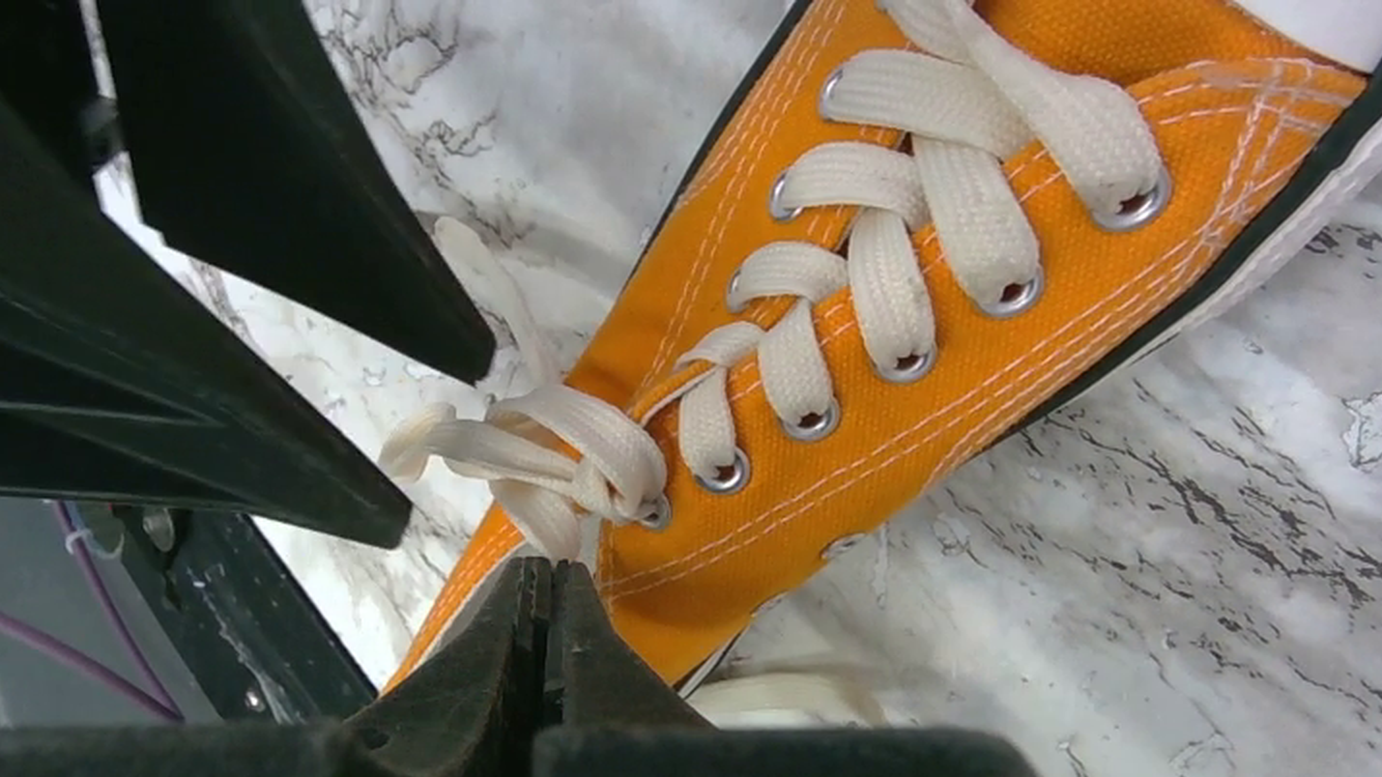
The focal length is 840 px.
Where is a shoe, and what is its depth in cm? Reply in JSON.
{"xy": [1009, 178], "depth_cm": 11.1}
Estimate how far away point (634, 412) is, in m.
0.143
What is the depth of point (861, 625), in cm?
19.6
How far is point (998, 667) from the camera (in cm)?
17.8
